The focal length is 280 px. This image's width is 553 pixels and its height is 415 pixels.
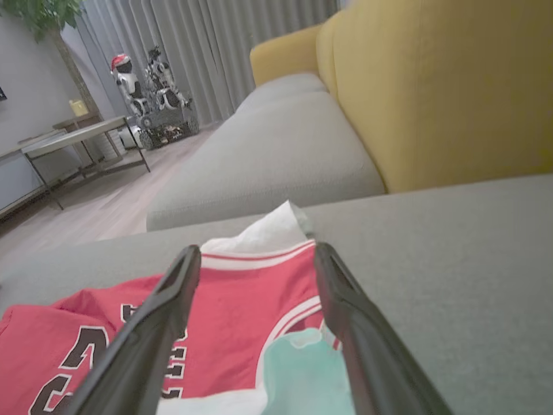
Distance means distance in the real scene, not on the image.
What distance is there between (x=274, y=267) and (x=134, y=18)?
13.675 ft

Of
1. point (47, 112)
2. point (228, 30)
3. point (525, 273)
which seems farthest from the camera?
point (228, 30)

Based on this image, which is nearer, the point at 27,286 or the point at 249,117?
the point at 27,286

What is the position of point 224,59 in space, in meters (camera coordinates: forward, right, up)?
(3.503, -0.634, 1.782)

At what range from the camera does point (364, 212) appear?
1.205ft

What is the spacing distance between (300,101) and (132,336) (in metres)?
1.319

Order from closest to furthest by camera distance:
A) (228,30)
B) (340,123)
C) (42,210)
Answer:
(340,123), (42,210), (228,30)

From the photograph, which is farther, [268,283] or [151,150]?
[151,150]

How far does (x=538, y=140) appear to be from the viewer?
0.467 metres

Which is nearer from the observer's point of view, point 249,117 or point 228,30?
point 249,117

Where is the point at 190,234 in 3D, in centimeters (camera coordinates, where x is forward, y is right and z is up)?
(42.8, -13.4, -4.2)

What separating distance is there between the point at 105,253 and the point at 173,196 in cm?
26.2

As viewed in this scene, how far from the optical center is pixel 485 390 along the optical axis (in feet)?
0.536

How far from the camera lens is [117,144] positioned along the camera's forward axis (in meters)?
3.202

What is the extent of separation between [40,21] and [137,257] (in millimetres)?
3619

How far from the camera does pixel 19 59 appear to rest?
8.320 ft

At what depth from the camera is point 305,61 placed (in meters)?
2.622

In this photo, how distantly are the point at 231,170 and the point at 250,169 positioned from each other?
5.4 cm

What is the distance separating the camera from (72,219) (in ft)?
5.853

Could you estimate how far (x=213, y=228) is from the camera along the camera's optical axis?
1.423 feet

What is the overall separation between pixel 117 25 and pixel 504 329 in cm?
442.5

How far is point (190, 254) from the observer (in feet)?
0.331

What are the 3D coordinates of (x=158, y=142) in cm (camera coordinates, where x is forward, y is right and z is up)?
(322.7, -135.9, 75.3)
